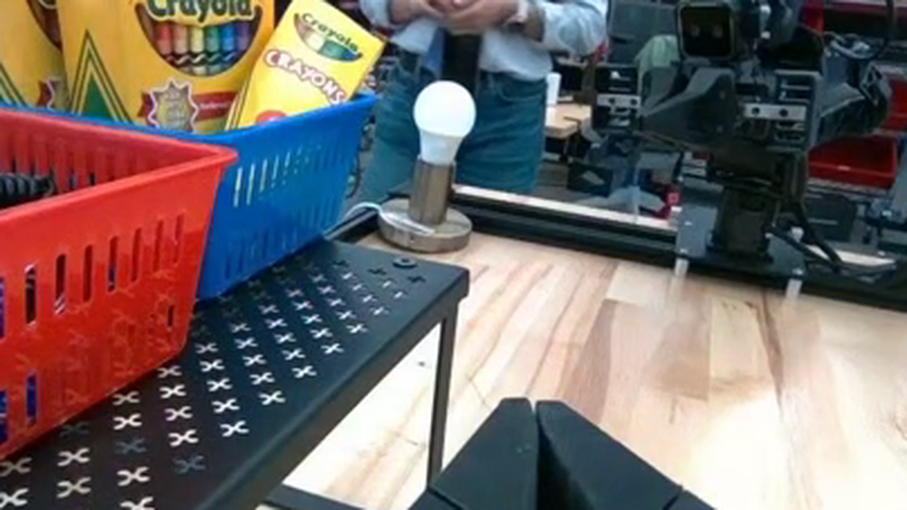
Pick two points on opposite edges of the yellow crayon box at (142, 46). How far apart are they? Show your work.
Actual size ≈ 6.7 cm
Edge pixels: (63, 44), (261, 50)
Size in the image = √((261 − 63)² + (50 − 44)²) = 198 px
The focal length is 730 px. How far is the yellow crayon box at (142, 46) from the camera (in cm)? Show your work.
Distance = focal length × actual size / size in the image = 730 × 6.7 / 198 = 24.7 cm
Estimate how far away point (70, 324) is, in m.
0.151
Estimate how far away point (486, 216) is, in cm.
79.4
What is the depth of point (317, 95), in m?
0.269
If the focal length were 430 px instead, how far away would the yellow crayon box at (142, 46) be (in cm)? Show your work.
Distance = focal length × actual size / size in the image = 430 × 6.7 / 198 = 14.6 cm
